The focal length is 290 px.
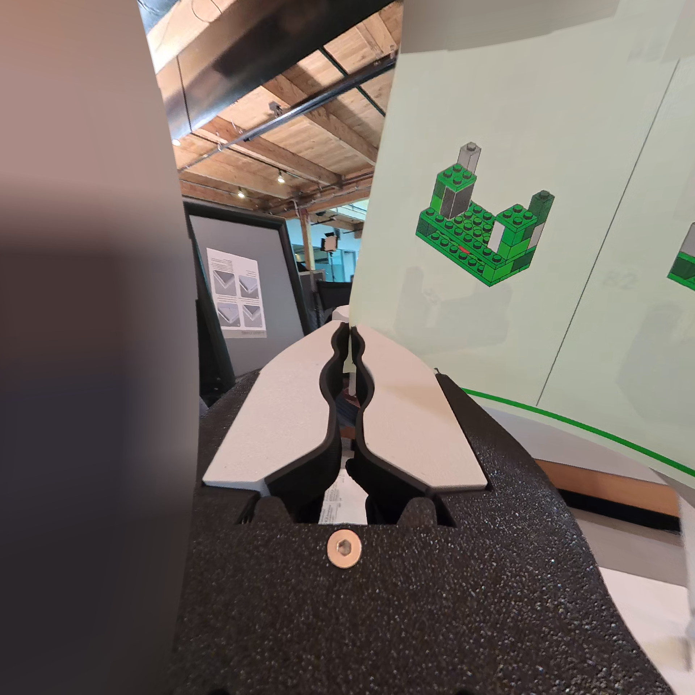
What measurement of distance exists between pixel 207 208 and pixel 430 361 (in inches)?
20.04

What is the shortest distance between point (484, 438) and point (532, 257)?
0.08 meters

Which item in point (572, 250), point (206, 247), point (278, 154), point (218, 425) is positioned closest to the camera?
point (218, 425)

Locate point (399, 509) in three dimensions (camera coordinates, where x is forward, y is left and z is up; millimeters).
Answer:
(70, -12, -39)

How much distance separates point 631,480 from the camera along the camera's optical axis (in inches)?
11.51

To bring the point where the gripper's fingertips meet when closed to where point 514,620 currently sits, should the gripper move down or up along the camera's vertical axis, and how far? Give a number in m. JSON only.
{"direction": "down", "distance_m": 0.049}

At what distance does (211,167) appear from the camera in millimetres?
4525

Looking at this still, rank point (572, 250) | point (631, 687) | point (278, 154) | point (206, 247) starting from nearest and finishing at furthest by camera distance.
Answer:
point (631, 687)
point (572, 250)
point (206, 247)
point (278, 154)

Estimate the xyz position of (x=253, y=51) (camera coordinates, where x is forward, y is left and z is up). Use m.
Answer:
(2.009, 0.647, 2.038)

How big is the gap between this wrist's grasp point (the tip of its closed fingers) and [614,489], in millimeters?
352

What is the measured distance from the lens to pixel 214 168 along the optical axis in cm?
458.0

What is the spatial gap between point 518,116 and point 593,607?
137 millimetres

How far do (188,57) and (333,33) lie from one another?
49.49 inches

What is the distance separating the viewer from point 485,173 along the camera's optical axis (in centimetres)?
11.0

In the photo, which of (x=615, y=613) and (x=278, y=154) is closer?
(x=615, y=613)

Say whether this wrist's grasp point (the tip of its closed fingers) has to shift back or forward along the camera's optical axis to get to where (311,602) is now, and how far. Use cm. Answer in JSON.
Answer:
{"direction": "back", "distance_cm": 10.0}

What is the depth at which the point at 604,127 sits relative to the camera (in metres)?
0.10

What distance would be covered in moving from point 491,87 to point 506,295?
0.07 metres

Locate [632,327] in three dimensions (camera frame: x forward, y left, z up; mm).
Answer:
(103, -101, 7)

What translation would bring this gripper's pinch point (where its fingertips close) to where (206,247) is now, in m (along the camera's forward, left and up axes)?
(0.326, 0.228, 0.152)

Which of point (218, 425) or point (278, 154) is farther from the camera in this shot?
point (278, 154)

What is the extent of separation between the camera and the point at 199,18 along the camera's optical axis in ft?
6.27

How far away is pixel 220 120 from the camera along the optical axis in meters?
3.58

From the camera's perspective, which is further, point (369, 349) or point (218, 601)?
point (369, 349)

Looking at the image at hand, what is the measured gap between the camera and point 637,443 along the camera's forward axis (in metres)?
0.11

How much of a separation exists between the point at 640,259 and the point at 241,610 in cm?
14.5

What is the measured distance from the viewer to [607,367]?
0.356 ft
